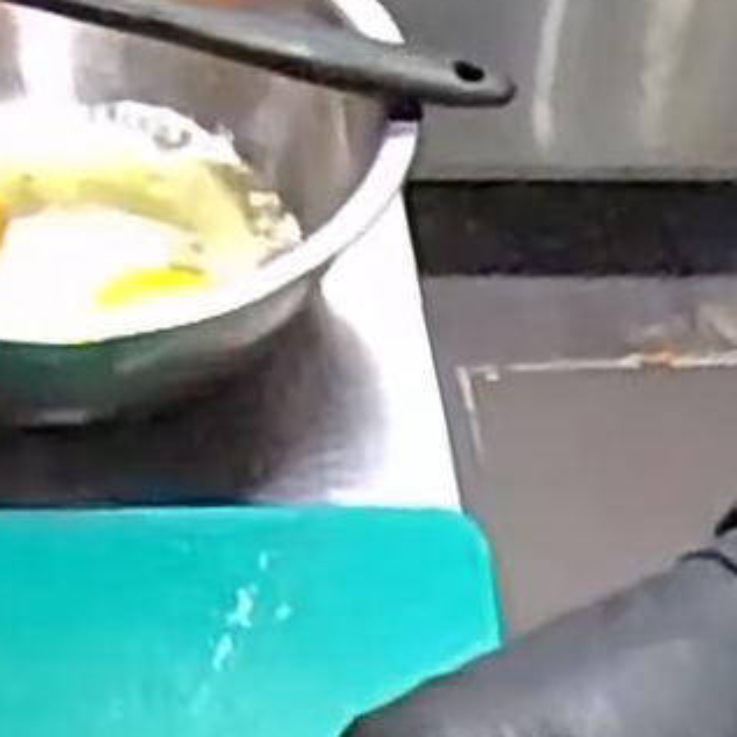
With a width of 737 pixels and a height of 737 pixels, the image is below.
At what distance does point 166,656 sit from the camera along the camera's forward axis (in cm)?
37.9

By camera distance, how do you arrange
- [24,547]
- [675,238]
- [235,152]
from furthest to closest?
[675,238]
[235,152]
[24,547]

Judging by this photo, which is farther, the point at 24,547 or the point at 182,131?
the point at 182,131

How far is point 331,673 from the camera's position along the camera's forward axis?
0.373m

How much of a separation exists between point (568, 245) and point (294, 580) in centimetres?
140.8

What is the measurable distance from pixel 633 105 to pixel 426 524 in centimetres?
151.9

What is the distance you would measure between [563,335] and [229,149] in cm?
132.4

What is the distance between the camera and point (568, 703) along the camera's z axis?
23.1cm

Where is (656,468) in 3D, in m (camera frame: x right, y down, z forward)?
(0.283, 0.098, 1.746)

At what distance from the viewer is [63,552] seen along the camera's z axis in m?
0.396

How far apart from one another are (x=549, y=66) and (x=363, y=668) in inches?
59.10

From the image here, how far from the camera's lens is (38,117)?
0.518 m

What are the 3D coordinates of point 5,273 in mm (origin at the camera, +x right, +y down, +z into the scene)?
(-98, -26, 484)

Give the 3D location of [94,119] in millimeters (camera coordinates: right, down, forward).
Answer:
(-80, -72, 523)

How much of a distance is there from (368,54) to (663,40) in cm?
140.7

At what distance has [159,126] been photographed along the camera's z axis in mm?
526

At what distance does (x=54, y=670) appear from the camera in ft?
1.229

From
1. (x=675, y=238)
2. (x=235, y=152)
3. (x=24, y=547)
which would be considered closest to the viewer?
(x=24, y=547)

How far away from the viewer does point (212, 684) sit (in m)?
0.374

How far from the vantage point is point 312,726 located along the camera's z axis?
36.4cm

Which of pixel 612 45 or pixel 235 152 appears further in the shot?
pixel 612 45

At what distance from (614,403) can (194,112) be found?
1252mm

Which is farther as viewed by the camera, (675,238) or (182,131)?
(675,238)
